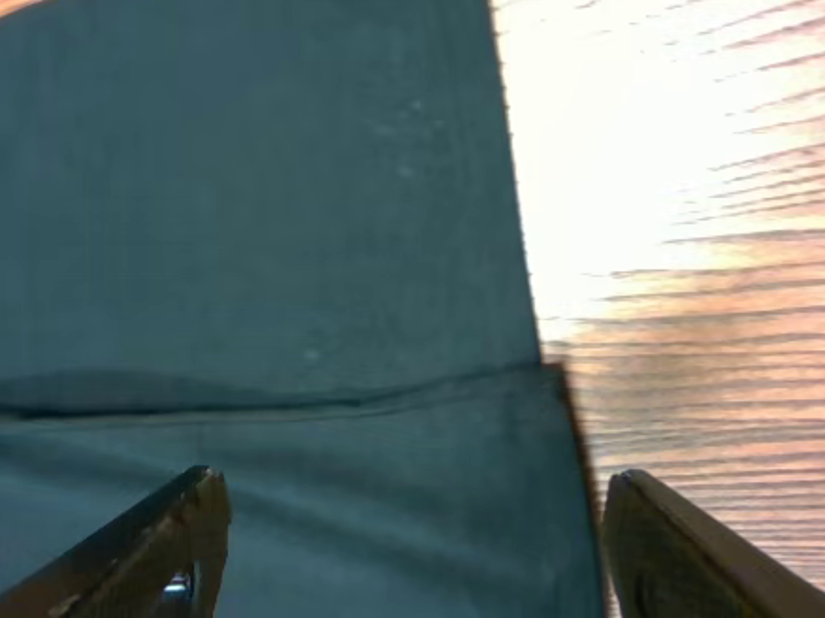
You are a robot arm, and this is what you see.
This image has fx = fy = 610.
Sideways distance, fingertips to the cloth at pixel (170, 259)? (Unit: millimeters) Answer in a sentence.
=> It comes to 118 mm to the left.
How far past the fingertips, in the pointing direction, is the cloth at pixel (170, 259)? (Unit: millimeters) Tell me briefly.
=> About 197 mm.
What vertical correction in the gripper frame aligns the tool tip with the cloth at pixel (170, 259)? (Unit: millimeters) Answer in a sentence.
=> It's 43 mm down.
